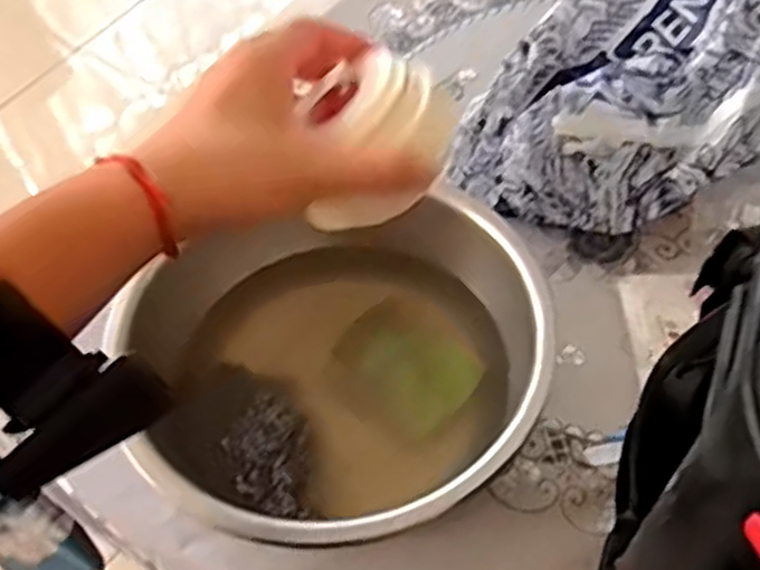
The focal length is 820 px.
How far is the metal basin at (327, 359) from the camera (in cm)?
59.0
